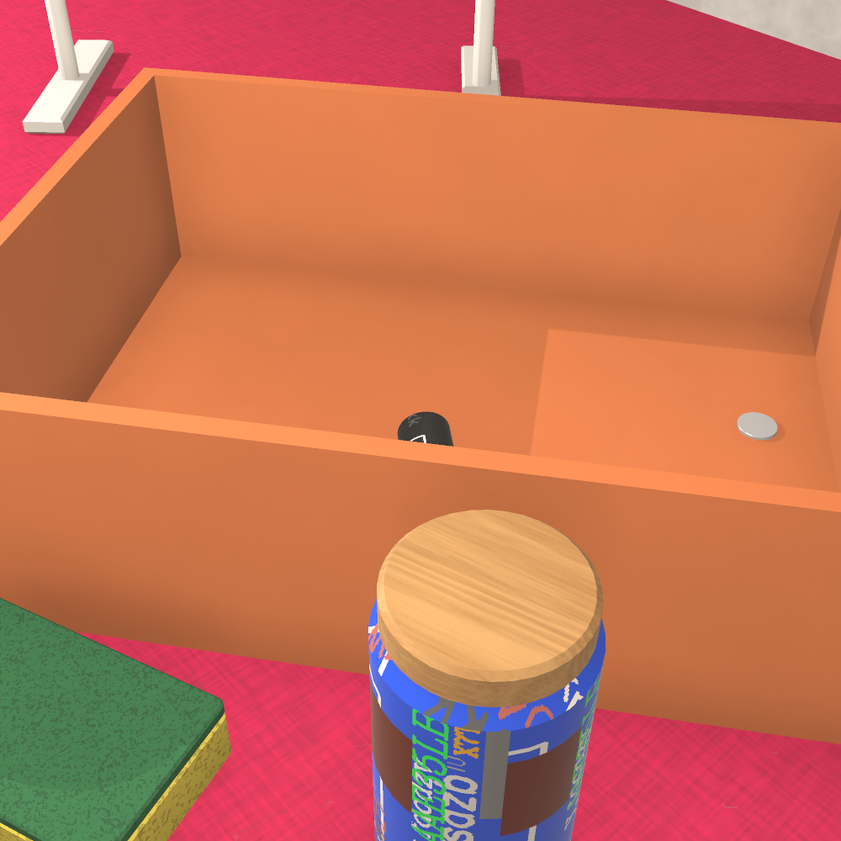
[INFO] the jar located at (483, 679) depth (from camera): 0.287 m.
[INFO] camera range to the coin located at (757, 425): 0.565 m.
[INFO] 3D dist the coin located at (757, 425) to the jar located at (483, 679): 0.325 m.
